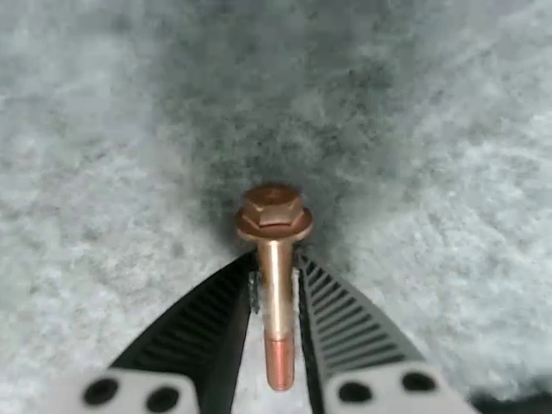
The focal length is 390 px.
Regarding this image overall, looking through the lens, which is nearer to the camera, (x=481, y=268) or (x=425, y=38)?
(x=425, y=38)

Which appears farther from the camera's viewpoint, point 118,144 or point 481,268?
point 481,268

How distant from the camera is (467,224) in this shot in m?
0.123

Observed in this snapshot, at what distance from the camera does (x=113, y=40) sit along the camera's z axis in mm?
97

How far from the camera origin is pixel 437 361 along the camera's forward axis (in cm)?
14.5

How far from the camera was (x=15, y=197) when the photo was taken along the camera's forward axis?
112 millimetres

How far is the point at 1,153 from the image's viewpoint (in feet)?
0.350

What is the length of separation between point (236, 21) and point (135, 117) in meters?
0.036

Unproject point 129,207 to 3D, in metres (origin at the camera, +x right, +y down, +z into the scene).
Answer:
(-0.043, 0.000, 0.115)

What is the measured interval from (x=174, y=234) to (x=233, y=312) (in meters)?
0.033

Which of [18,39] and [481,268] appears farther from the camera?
[481,268]

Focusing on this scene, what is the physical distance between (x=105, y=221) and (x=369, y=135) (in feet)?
0.266

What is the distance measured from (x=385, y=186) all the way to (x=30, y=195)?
0.337ft

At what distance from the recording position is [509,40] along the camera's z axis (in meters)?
0.102

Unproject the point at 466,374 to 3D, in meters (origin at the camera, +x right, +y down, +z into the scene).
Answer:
(0.072, 0.063, 0.148)

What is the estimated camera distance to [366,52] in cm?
10.1

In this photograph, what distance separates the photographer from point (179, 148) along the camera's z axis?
109mm
